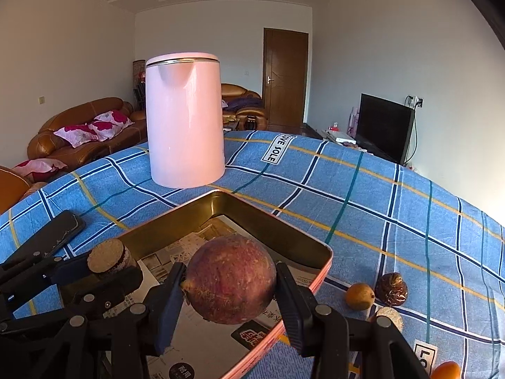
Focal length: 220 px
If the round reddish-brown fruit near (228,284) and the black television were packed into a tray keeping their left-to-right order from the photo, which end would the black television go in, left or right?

right

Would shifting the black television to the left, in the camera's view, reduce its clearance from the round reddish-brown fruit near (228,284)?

yes

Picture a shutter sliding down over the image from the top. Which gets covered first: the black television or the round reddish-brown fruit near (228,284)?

the black television

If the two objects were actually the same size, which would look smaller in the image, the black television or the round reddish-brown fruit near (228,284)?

the black television

